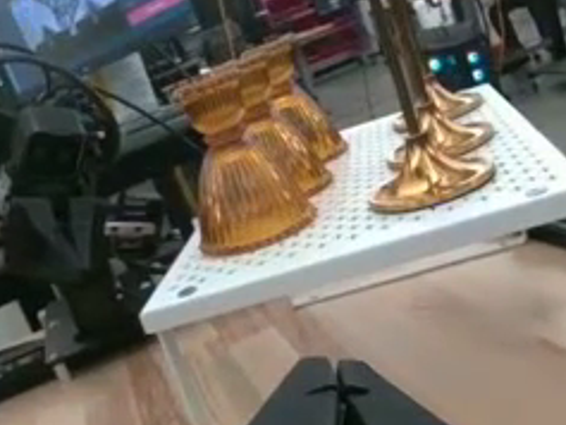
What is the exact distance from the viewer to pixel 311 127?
1.859 feet

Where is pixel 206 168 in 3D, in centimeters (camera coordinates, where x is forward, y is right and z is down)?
(44.7, -4.4, -2.5)

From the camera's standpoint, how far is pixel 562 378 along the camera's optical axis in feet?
1.483

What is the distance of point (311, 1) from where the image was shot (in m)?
5.376

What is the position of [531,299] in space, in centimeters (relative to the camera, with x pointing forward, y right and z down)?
(56.0, 17.9, 6.3)

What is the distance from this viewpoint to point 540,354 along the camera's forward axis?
48.5 cm

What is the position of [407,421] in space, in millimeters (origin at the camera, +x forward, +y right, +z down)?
(82, 13, 22)

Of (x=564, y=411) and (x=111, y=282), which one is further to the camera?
(x=111, y=282)

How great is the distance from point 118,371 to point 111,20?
0.628 m

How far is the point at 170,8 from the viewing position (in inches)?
40.25

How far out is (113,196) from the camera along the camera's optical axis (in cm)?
63.9

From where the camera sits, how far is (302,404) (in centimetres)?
8.7

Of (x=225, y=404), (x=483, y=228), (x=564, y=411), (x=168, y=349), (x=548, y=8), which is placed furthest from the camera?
(x=548, y=8)

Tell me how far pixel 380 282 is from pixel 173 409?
8.55 inches

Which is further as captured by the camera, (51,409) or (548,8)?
(548,8)

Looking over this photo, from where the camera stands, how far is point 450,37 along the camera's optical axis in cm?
551.6

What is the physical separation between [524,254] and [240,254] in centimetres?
31.5

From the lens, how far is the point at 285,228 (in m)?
0.425

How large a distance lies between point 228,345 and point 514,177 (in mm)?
355

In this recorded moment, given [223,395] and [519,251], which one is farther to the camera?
[519,251]

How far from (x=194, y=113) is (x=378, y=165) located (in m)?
0.138

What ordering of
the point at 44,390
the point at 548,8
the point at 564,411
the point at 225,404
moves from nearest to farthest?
1. the point at 564,411
2. the point at 225,404
3. the point at 44,390
4. the point at 548,8

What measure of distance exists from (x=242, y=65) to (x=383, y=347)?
23.3 cm
